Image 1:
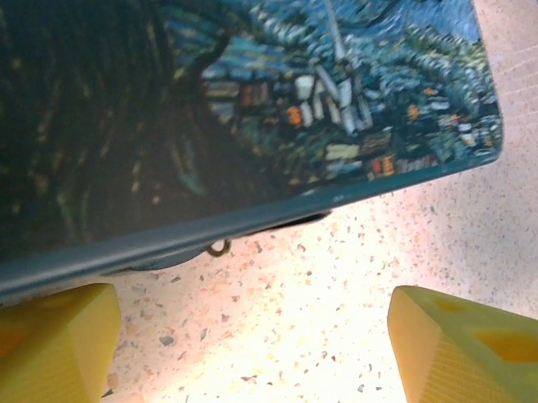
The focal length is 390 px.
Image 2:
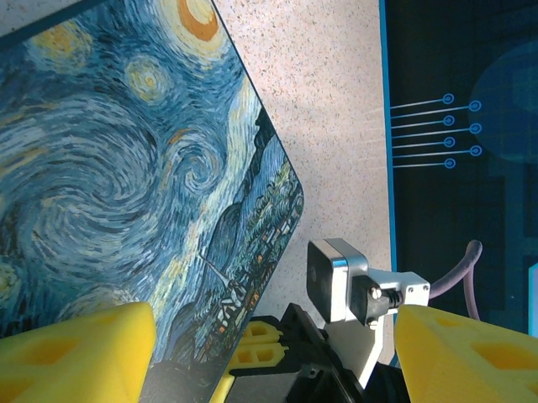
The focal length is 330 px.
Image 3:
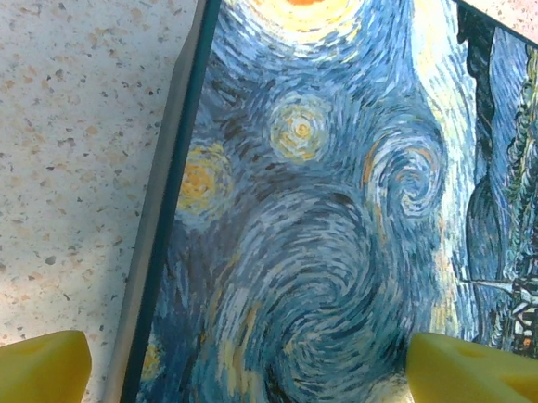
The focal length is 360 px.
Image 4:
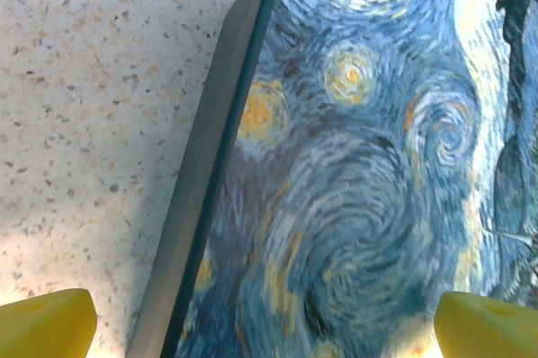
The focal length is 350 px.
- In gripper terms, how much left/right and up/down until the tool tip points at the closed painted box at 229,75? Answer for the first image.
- I'd say 0.004 metres left and 0.059 metres up.
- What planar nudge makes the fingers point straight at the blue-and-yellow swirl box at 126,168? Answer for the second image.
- Adjust 0.045 metres left and 0.037 metres up.
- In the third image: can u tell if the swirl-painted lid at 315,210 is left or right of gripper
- Right, no doubt.
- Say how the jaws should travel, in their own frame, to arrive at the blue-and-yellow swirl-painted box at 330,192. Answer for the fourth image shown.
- Move the gripper 0.015 metres right, 0.033 metres up and 0.005 metres forward.
